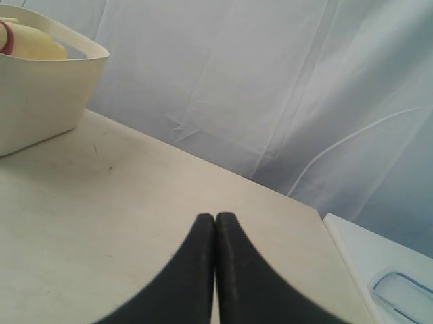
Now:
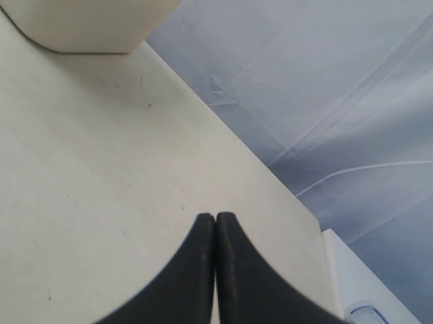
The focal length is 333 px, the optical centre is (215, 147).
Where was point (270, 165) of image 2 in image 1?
[252, 177]
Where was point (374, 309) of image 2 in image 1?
[397, 273]
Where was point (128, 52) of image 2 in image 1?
[75, 127]
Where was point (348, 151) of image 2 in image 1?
[317, 134]
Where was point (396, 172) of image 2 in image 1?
[367, 136]
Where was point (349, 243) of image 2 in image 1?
[353, 219]
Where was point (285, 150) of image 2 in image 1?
[260, 155]
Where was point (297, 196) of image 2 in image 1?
[288, 195]
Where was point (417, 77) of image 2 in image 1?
[347, 47]
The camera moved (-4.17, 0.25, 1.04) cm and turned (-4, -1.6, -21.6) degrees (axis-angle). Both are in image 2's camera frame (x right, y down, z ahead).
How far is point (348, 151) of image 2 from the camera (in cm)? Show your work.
Match in image 1: (317, 134)
Lens distortion: small
Without the rotation = (317, 134) rotated by (4, 1.6, 21.6) degrees = (329, 152)
Parallax in x = 329 - 348 = -19 px
Pixels from centre = 329 - 215 = 114 px
Depth = (focal length · move right - pixels from centre · move ahead) / parallax = (333 · (-4.17) - 114 · 1.04) / (-19) = (-1388.61 - 118.56) / (-19) = -1507.17 / (-19) = 79.3 cm
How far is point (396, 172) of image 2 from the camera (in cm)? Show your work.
Match in image 1: (367, 136)
Lens distortion: small
Without the rotation = (367, 136) rotated by (4, 1.6, 21.6) degrees = (376, 172)
Parallax in x = 376 - 396 = -20 px
Pixels from centre = 376 - 215 = 161 px
Depth = (focal length · move right - pixels from centre · move ahead) / parallax = (333 · (-4.17) - 161 · 1.04) / (-20) = (-1388.61 - 167.44) / (-20) = -1556.05 / (-20) = 77.8 cm
